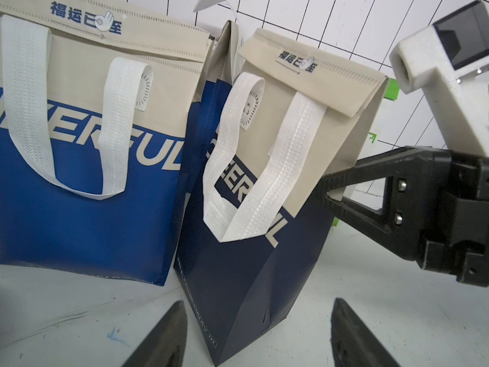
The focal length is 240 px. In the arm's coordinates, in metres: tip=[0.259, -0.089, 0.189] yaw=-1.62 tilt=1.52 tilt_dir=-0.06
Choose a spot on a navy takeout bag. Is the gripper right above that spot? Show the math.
Navy takeout bag: at (248, 255)
Spot straight below the gripper: below the image
Offset right in the image ≈ 0.014 m
Offset up in the image ≈ 0.074 m
Image right, in the arm's axes = (cos(yaw), sin(yaw)) = (cos(-1.62), sin(-1.62)) = (-0.049, -0.999)
Image up, in the arm's axes = (-sin(yaw), cos(yaw)) = (0.999, -0.049)
Move = offset right × image right + offset up × image up = 0.014 × (-0.049, -0.999) + 0.074 × (0.999, -0.049) = (0.073, -0.018) m
Target = tip + move = (0.259, -0.089) + (0.073, -0.018) = (0.332, -0.107) m
Length of the move = √(0.073² + (-0.018)²) = 0.075 m
Lined up (within 0.02 m)? 0.075 ≥ 0.02, so no
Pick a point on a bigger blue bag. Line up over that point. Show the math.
Bigger blue bag: at (47, 200)
Spot straight below the gripper: below the image
Offset right in the image ≈ -0.151 m
Offset up in the image ≈ 0.099 m
Image right, in the arm's axes = (cos(yaw), sin(yaw)) = (cos(-1.62), sin(-1.62)) = (-0.049, -0.999)
Image up, in the arm's axes = (-sin(yaw), cos(yaw)) = (0.999, -0.049)
Move = offset right × image right + offset up × image up = -0.151 × (-0.049, -0.999) + 0.099 × (0.999, -0.049) = (0.106, 0.146) m
Target = tip + move = (0.259, -0.089) + (0.106, 0.146) = (0.365, 0.057) m
Length of the move = √(0.106² + 0.146²) = 0.180 m
Lined up before moving (within 0.02 m)? 0.180 ≥ 0.02, so no
